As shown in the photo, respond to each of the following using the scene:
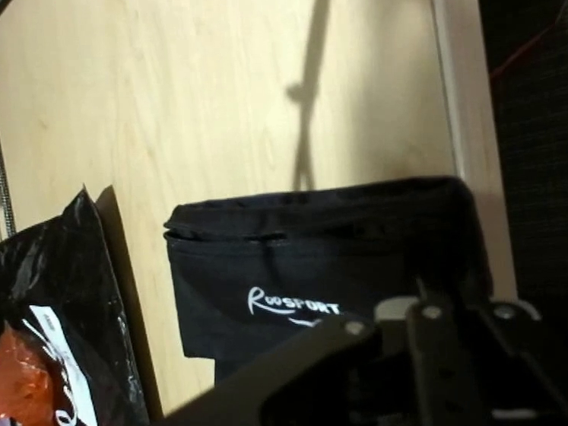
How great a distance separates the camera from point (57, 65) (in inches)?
17.18

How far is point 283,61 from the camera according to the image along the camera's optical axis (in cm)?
24.1

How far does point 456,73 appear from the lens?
180 millimetres

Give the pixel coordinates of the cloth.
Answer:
(221, 274)

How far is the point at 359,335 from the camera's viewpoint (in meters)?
0.119

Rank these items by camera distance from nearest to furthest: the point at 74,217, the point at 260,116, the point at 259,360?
the point at 259,360 < the point at 260,116 < the point at 74,217

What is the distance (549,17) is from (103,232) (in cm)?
81.9

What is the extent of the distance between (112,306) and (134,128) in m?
0.112

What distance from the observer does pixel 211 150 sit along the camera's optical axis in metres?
0.290

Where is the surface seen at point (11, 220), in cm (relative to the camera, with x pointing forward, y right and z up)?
(56.9, -26.1, -0.8)

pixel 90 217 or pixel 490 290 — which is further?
pixel 90 217

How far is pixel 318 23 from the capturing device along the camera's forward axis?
22.3cm

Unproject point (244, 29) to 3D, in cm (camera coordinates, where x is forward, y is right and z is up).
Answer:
(25.9, -1.7, 8.3)

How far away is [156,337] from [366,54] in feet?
0.780

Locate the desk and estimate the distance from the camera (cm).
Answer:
[184, 129], 30.9 cm

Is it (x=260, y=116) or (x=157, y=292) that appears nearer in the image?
(x=260, y=116)

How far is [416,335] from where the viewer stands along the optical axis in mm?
116

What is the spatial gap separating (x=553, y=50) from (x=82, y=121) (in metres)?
0.771

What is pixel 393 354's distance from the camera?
11.9 centimetres
